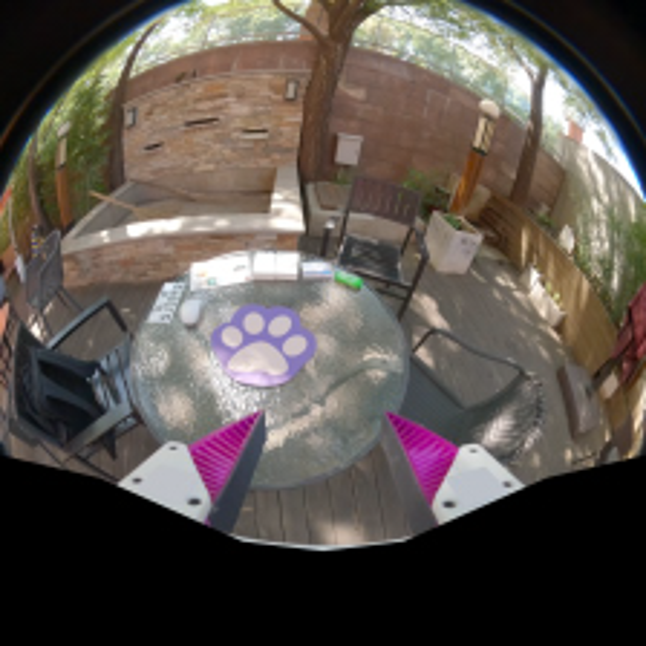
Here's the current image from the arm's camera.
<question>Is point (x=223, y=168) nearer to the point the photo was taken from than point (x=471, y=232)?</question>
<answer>No</answer>
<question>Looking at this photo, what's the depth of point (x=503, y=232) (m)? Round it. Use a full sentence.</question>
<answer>Along the camera's viewing axis, point (x=503, y=232) is 3.1 meters out.</answer>
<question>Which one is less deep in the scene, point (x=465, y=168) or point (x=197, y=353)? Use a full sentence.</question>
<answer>Weighing point (x=465, y=168) against point (x=197, y=353) for camera distance, the nearer is point (x=197, y=353).</answer>
